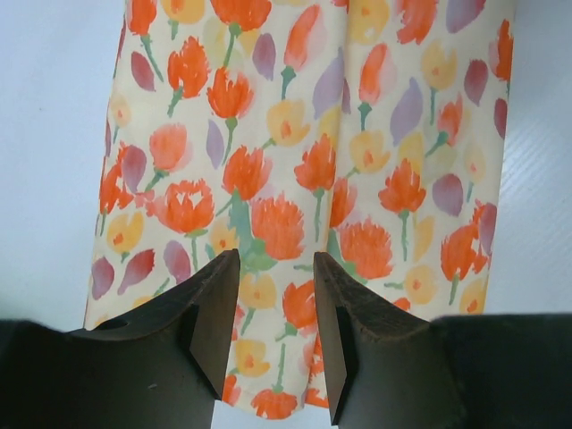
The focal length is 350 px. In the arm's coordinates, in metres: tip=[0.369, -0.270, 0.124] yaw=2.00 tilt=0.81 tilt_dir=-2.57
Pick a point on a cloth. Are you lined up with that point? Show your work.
Cloth: pixel (281, 130)
Spot straight below the gripper: (298, 233)
Gap right in the image: about -0.011 m
Gap up in the image: about 0.067 m
Image right, in the arm's axes = (cos(yaw), sin(yaw)) = (cos(2.00), sin(2.00)) = (-0.416, 0.909)
Image up, in the arm's axes = (-sin(yaw), cos(yaw)) = (-0.909, -0.416)
Move = gap right * image right + gap up * image up = -0.011 * (-0.416, 0.909) + 0.067 * (-0.909, -0.416) = (-0.056, -0.038) m
Goal = tip + move = (0.369, -0.270) + (-0.056, -0.038) = (0.313, -0.308) m
Distance to move = sqrt((-0.056)^2 + (-0.038)^2) = 0.068 m
Lined up (within 0.02 m)? 0.068 >= 0.02, so no
